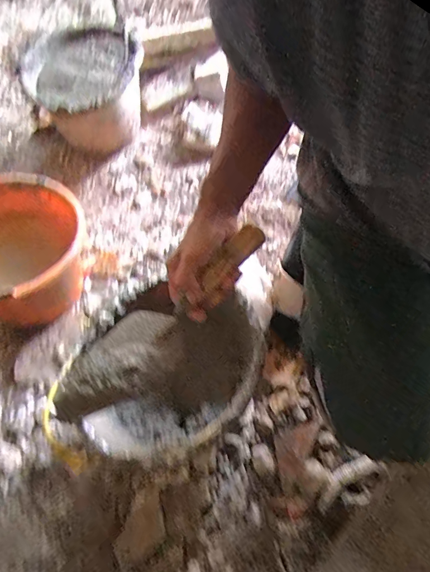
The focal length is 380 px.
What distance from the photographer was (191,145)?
0.930 metres

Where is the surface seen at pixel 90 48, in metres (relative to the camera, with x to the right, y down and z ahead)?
(-0.287, -0.547, 0.883)

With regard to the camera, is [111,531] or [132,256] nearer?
[111,531]

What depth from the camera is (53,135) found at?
1002 millimetres

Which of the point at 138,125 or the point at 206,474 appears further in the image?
the point at 138,125

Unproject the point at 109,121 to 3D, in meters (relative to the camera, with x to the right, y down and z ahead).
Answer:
(-0.237, -0.372, 0.867)

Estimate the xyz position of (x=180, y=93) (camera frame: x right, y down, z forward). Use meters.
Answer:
(-0.091, -0.512, 1.025)

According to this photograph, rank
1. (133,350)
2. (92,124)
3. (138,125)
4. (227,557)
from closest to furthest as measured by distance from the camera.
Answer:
(133,350) → (227,557) → (92,124) → (138,125)

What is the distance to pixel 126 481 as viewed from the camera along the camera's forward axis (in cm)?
65.5

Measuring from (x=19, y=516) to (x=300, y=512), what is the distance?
18.71 inches

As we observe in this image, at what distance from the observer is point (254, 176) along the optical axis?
0.449m

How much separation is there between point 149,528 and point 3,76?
123.4 cm

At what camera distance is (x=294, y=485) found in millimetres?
656

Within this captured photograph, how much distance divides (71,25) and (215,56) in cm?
48.9

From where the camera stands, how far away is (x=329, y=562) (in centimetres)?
55.7

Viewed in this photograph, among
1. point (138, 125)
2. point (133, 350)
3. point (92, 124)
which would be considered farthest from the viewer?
point (138, 125)

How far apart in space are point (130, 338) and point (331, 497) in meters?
0.454

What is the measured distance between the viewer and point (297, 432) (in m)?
0.694

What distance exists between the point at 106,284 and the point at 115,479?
381 millimetres

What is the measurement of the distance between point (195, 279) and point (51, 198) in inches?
17.68

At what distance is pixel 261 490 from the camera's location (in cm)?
65.7

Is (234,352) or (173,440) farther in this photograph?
(234,352)

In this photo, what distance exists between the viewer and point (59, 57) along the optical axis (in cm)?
89.8
